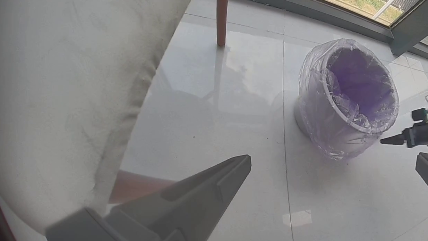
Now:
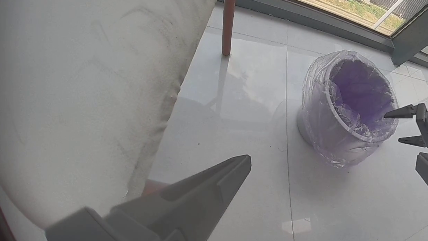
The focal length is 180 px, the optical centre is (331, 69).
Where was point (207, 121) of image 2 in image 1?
[204, 114]
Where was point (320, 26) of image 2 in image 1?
[318, 18]
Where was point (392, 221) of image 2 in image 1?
[391, 214]
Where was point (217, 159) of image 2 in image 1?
[214, 152]
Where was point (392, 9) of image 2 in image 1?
[391, 1]
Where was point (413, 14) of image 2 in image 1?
[412, 5]
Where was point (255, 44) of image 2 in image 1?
[253, 37]
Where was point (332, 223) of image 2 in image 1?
[331, 216]
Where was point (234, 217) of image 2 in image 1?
[233, 210]
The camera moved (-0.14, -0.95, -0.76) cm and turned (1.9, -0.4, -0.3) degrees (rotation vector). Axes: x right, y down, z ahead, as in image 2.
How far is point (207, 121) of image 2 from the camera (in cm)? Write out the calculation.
Same point in image 1: (204, 114)
Lens distortion: too large to triangulate
Depth ≈ 40.3 cm
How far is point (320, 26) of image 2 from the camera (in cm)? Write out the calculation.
Same point in image 1: (318, 18)
Lens distortion: small
Without the rotation = (318, 18) rotated by (-1.9, 0.4, 0.3) degrees = (320, 24)
Disparity in y = 24 − 26 = -2 px, too small to triangulate
Depth ≈ 80.8 cm
